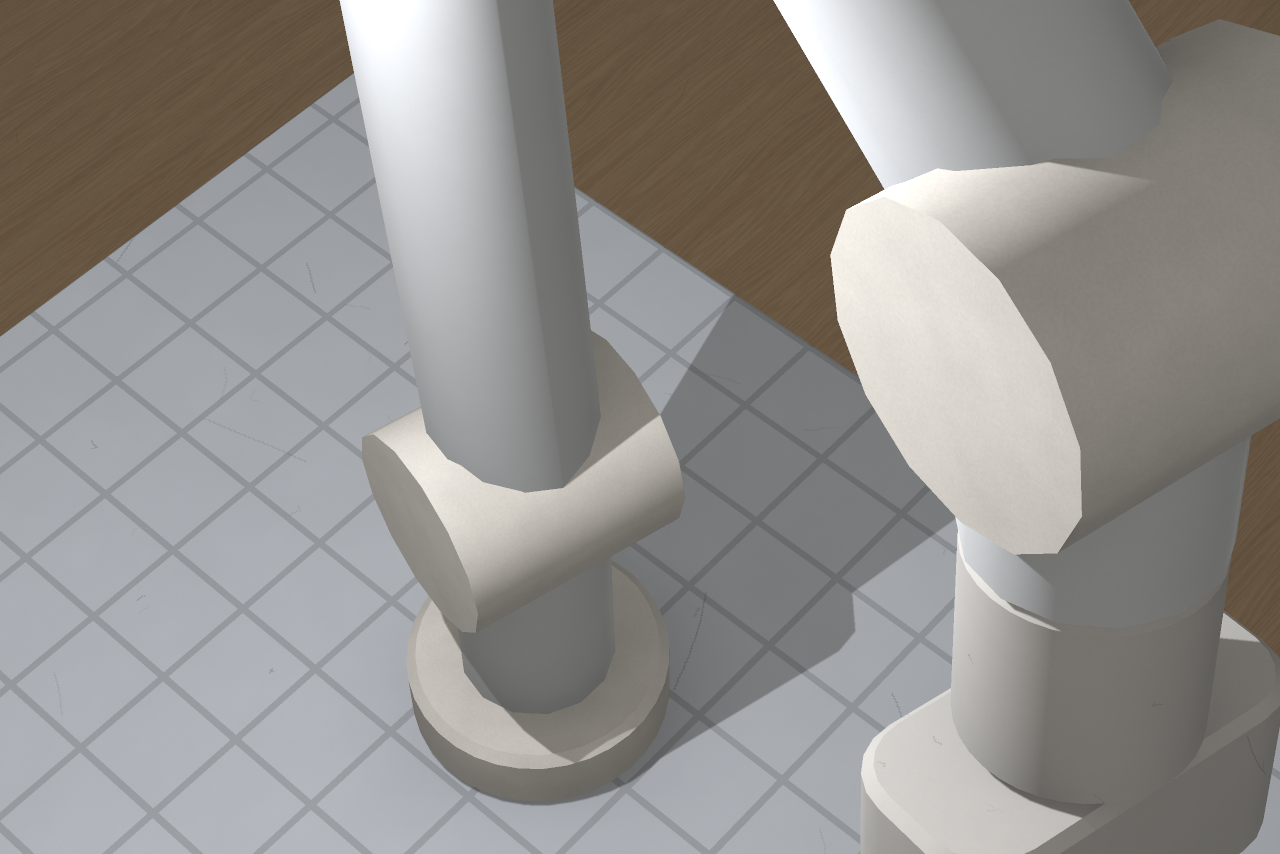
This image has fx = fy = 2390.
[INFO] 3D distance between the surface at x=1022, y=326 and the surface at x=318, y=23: 1.886 m.
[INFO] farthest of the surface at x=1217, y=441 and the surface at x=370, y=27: The surface at x=370, y=27.
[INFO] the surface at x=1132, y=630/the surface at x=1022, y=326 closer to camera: The surface at x=1022, y=326.
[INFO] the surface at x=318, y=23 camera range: 2.259 m.
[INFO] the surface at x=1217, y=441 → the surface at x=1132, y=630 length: 0.060 m.
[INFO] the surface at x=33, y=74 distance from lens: 2.224 m.
